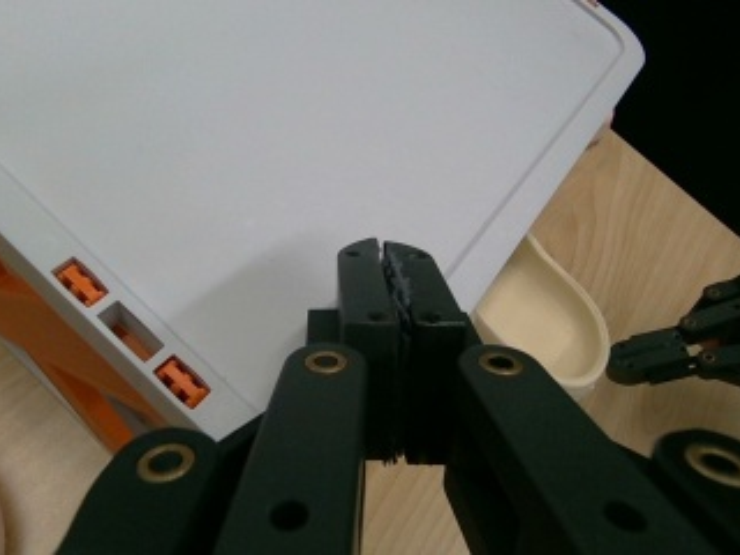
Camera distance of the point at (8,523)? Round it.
I'd estimate 20 centimetres.
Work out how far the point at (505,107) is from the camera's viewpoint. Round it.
17 centimetres, roughly.
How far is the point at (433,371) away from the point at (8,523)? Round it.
Best guess: 22 centimetres.
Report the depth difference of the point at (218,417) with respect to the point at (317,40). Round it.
Something like -6 centimetres.
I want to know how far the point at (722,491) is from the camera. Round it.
Depth: 5 centimetres.
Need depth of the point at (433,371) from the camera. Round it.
Depth: 8 centimetres.
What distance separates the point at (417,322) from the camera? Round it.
Somewhere near 8 centimetres.
